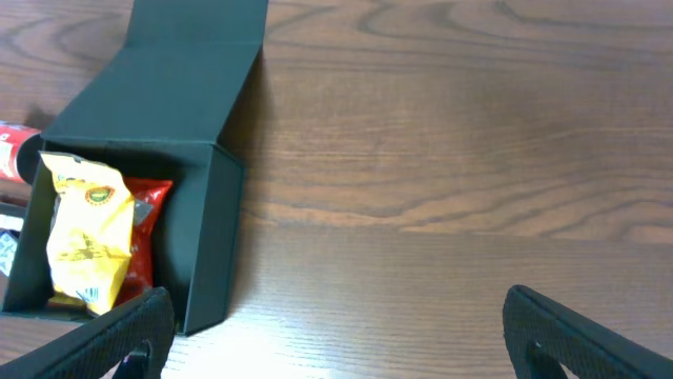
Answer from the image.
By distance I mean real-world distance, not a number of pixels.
Operator: How far does point x=576, y=164 sit from point x=462, y=56?
Robot: Roughly 17.6 centimeters in a straight line.
Operator: So how far away from us is point x=462, y=56 in this picture?
Robot: It's roughly 40.7 centimeters from the lens.
Operator: Please report the distance between the lens and point x=576, y=164.
Robot: The depth is 36.4 centimeters.
Operator: In this picture, how far from the camera is point x=239, y=233?
Robot: It's 39.4 centimeters away.
Operator: Depth to point x=643, y=222, please.
Robot: 34.4 centimeters.
Operator: Give me the range from the camera to point x=244, y=271.
Robot: It's 38.5 centimeters away.
Operator: Estimate, in the real 3D scene, the distance from point x=244, y=271 to point x=643, y=222.
Robot: Just about 42.1 centimeters.
Operator: Depth reading at point x=92, y=259?
Robot: Estimated at 33.5 centimeters.
